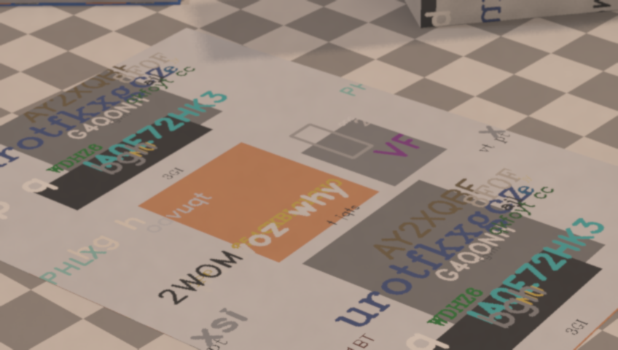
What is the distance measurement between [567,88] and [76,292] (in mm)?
270

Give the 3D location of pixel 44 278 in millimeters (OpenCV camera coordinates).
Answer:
(-103, 40, 687)

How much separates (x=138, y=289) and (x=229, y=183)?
8.7 cm

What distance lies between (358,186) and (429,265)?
6.8cm

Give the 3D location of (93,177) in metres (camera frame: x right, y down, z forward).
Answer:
(-0.092, 0.001, 0.756)

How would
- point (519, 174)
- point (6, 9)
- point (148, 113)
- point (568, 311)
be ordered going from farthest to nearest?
point (6, 9) > point (148, 113) > point (519, 174) > point (568, 311)

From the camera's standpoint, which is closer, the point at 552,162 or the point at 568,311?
the point at 568,311

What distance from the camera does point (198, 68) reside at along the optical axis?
2.778ft

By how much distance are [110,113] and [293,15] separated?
13.5cm

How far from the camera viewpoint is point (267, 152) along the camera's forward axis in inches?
30.47

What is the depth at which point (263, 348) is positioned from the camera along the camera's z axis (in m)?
0.644

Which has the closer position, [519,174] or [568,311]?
[568,311]

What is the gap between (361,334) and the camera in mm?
651

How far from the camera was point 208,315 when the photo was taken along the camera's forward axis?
66.3 cm

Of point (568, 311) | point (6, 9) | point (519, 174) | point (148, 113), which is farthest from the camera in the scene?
point (6, 9)

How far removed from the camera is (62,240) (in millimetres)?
712

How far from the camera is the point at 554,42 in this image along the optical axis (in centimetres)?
86.8

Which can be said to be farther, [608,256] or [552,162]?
[552,162]

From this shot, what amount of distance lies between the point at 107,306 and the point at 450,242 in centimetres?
14.0

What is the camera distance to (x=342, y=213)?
0.727m

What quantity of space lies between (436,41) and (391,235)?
18.4 cm

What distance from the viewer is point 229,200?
0.738m

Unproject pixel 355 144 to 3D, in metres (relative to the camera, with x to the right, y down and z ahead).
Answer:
(0.020, -0.014, 0.779)
